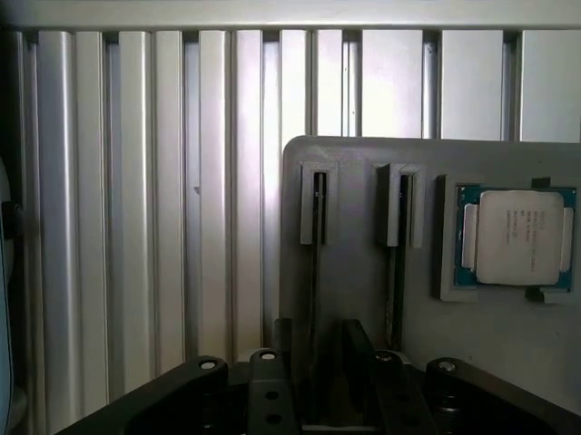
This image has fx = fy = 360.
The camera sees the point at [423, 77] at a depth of 17.9 cm.
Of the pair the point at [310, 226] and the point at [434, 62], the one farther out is the point at [434, 62].
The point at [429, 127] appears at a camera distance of 17.9 cm.
